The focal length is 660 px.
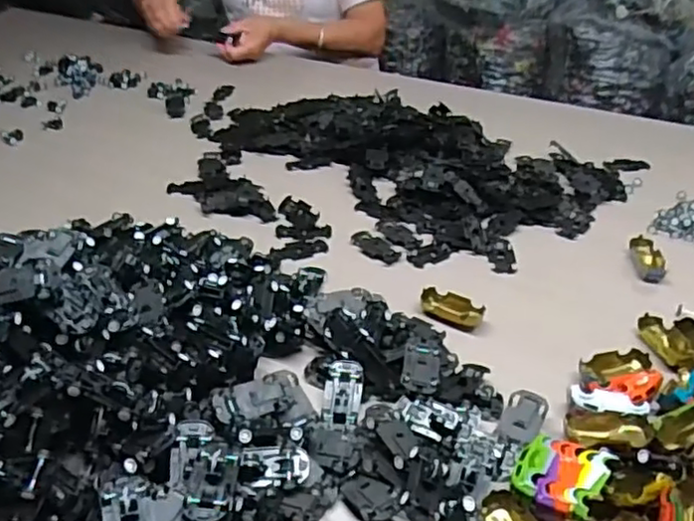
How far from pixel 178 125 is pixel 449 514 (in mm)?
770

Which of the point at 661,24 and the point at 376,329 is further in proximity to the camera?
the point at 661,24

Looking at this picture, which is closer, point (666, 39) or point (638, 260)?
point (638, 260)

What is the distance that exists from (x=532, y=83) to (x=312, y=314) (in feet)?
6.63

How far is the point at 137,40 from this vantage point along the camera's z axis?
4.584 feet

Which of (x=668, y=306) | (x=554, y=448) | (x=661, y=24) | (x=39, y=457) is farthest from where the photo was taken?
(x=661, y=24)

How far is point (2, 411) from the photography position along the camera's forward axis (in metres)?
0.46

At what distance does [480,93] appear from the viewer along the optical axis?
1.05m

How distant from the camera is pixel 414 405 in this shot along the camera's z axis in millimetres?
538

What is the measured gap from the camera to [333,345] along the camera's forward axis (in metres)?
0.59

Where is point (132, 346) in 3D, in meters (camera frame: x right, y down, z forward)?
(-0.170, 0.068, 0.524)

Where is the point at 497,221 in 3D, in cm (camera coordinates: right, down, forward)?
(18.2, -4.7, 79.7)

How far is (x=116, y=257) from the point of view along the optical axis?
640 millimetres

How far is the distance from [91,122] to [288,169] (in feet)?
1.18

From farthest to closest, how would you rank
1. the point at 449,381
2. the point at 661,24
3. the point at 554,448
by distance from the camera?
the point at 661,24 > the point at 449,381 > the point at 554,448

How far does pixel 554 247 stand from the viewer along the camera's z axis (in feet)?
2.51

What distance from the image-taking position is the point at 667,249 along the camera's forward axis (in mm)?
763

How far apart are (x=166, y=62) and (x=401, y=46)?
1.46 meters

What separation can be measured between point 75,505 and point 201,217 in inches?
16.71

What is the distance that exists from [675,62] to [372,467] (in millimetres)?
2112

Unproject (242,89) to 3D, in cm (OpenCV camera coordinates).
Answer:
(-18.1, -29.5, 114.1)

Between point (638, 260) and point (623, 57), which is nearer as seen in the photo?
point (638, 260)

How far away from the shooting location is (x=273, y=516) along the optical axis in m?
0.44
